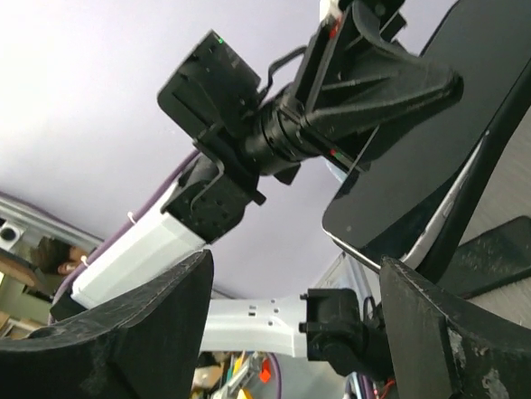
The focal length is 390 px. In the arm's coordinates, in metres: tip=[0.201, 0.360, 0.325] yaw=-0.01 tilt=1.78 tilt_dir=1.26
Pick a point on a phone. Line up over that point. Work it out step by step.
Phone: pixel (409, 163)
Where the gripper would land: right of the image
Gap right in the image ≈ 0.048 m, ignoring height (the point only appears left of the landing spot because of the viewpoint)
Gap up in the image ≈ 0.046 m
Image right, in the arm's axes = (cos(yaw), sin(yaw)) = (cos(-0.01), sin(-0.01)) = (1.000, -0.010)
Image up, in the arm's axes = (-sin(yaw), cos(yaw)) = (0.010, 1.000)
Move = gap right × image right + gap up × image up = 0.048 × (1.000, -0.010) + 0.046 × (0.010, 1.000) = (0.048, 0.046) m
Goal = tip + move = (0.201, 0.360) + (0.048, 0.046) = (0.249, 0.406) m
Distance to move = √(0.048² + 0.046²) = 0.066 m
Lined up before the move (within 0.02 m)? 0.066 ≥ 0.02, so no
